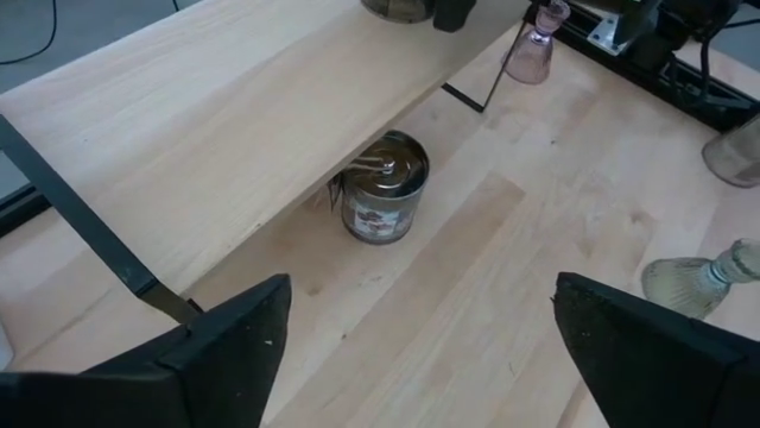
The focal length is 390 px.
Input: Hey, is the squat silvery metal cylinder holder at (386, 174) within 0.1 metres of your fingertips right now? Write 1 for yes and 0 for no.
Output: 0
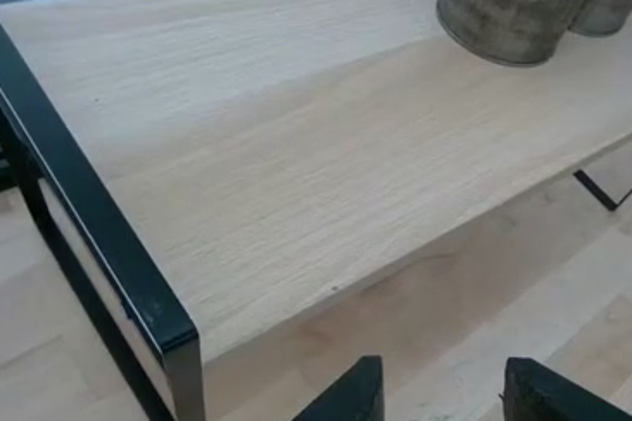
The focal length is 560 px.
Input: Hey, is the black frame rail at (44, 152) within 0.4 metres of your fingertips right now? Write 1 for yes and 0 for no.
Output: 1
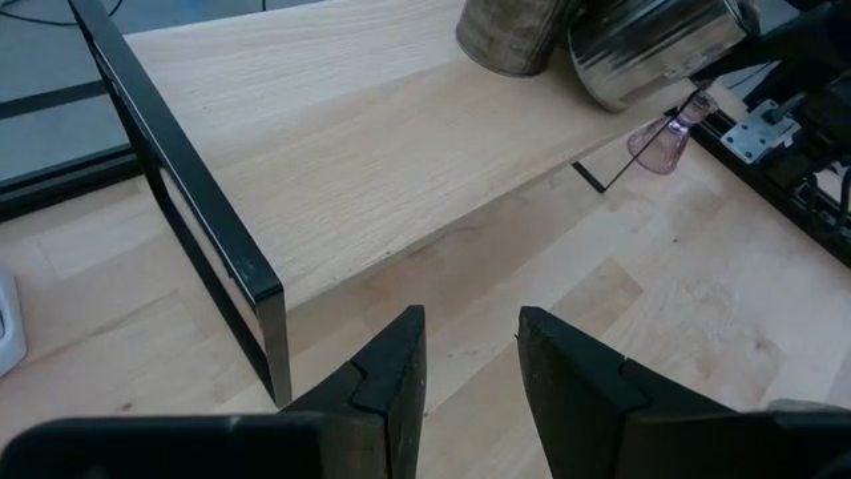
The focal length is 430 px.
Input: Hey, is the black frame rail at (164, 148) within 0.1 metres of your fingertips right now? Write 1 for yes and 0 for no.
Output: 0
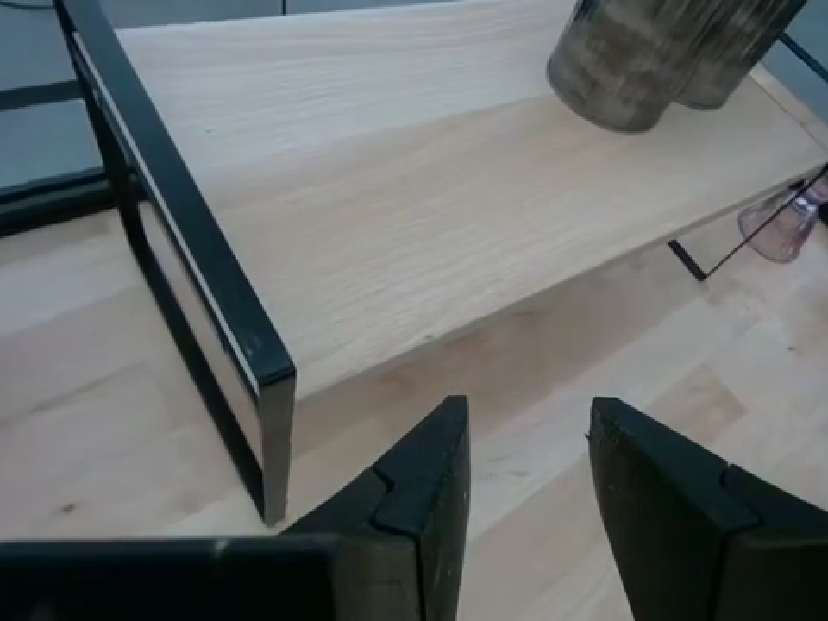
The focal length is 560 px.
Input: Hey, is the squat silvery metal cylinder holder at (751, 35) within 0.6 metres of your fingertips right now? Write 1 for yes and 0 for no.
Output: 1
